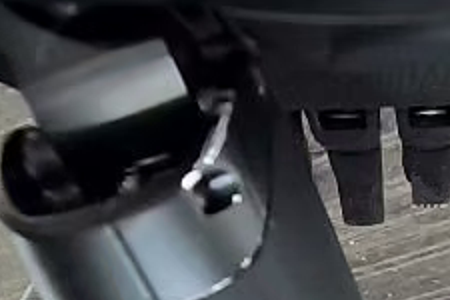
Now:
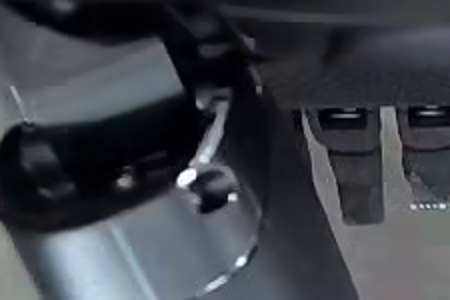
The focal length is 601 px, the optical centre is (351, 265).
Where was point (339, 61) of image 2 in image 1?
on the gripper
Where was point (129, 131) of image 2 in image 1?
on the gripper
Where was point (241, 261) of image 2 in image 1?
moved
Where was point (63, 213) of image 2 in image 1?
on the gripper
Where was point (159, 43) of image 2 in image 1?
on the gripper
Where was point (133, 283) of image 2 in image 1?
moved
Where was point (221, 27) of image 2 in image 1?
on the gripper
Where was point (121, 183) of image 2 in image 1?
on the gripper
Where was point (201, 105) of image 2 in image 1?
on the gripper
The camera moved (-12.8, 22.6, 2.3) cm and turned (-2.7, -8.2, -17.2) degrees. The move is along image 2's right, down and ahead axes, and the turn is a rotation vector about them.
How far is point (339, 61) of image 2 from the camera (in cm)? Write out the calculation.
In image 1: it moves with the camera, so can't triangulate
Estimated depth: about 7.0 cm
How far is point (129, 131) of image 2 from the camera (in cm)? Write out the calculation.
In image 1: it moves with the camera, so can't triangulate
Estimated depth: about 6.2 cm
